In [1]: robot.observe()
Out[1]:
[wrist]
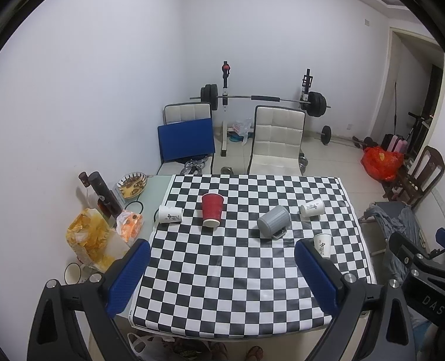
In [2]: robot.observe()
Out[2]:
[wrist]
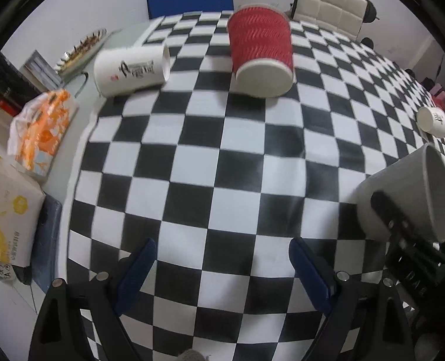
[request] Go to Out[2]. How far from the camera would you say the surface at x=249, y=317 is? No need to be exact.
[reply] Depth: 136 millimetres.
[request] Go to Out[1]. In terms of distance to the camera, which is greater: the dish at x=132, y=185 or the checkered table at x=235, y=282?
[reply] The farther one is the dish.
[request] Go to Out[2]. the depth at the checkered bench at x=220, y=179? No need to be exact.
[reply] About 173 millimetres from the camera.
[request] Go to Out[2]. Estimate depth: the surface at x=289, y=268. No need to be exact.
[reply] Around 148 millimetres.
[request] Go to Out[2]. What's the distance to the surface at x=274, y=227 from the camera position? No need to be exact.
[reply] It's about 160 millimetres away.
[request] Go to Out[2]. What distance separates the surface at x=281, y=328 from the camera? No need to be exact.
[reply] The depth is 130 millimetres.
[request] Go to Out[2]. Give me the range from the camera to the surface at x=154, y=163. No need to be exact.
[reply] It's about 180 millimetres away.
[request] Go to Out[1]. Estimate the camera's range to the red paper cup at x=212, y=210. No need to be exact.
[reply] Close to 662 millimetres.
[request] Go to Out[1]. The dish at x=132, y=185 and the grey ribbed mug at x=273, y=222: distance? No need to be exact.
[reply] Just about 695 millimetres.
